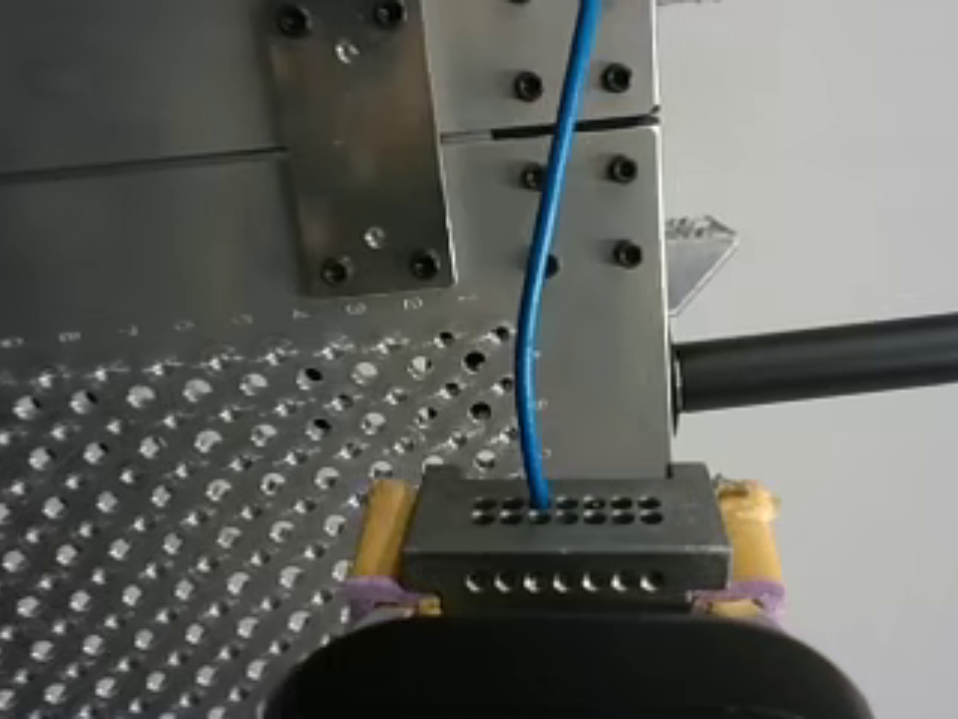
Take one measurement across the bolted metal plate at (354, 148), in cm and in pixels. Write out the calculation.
Physical span ≈ 5.2 cm
Opposite edges: (285, 153), (439, 132)
Span in the image = √((439 − 285)² + (153 − 132)²) = 155 px
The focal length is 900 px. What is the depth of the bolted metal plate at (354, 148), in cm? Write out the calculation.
Distance = focal length × physical span / span in the image = 900 × 5.2 / 155 = 30.2 cm
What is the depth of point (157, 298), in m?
0.316
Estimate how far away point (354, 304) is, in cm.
32.1
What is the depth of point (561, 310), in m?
0.328
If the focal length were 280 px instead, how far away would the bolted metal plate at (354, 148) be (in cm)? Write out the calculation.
Distance = focal length × physical span / span in the image = 280 × 5.2 / 155 = 9.4 cm
